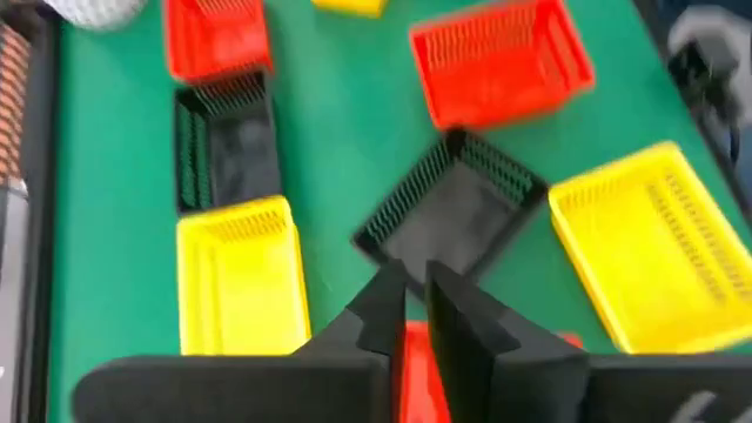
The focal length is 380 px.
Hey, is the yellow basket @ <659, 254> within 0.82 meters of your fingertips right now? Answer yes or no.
yes
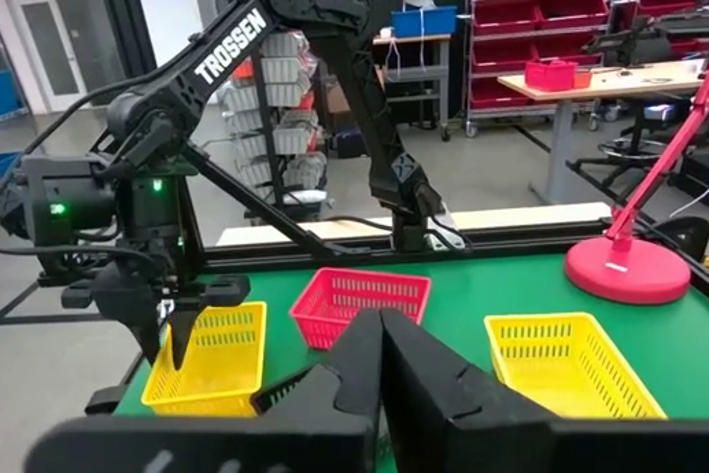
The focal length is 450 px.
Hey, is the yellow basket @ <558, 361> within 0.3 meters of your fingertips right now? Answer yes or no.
no
